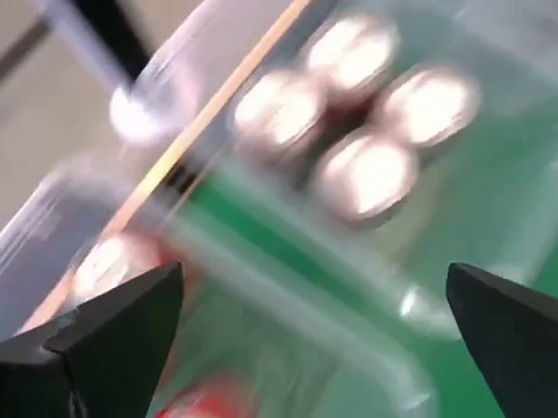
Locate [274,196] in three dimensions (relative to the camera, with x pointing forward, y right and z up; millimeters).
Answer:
(337, -4, 11)

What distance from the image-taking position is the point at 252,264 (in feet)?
1.083

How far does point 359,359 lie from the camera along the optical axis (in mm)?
318

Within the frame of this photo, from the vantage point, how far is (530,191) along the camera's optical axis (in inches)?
12.88

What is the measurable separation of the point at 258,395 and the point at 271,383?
0.015 m

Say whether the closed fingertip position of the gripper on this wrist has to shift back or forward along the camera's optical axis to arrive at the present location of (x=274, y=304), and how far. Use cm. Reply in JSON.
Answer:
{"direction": "forward", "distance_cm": 21.7}

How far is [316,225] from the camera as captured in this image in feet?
1.090

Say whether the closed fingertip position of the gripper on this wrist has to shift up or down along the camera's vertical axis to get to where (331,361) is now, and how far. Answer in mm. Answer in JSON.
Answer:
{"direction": "down", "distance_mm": 110}

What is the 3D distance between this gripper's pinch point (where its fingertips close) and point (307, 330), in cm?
23.0

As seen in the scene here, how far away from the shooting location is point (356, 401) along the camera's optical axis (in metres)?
0.316

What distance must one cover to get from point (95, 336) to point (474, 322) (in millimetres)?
86

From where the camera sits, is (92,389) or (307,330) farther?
(307,330)

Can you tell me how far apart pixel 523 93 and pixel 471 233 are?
0.138 metres

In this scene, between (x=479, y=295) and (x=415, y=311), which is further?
(x=415, y=311)

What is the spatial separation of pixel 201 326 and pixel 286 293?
0.080m

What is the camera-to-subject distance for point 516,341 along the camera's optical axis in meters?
0.079

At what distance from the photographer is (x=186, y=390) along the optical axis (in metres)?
0.322

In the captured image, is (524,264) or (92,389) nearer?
(92,389)

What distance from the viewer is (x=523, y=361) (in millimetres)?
77

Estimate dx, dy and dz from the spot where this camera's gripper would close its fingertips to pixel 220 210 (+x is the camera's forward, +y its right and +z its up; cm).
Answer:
(22.7, -6.4, 1.9)

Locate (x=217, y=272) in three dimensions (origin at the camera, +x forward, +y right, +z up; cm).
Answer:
(33.1, -5.3, -5.6)

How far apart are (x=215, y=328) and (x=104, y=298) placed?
0.261 m

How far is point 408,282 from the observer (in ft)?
1.061

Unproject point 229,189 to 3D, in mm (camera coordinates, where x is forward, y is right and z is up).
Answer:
(339, -44, 17)

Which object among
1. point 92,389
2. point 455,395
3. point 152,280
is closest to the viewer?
point 92,389

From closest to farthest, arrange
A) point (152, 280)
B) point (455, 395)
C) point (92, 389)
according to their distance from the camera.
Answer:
point (92, 389) → point (152, 280) → point (455, 395)

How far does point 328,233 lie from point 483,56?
0.217 meters
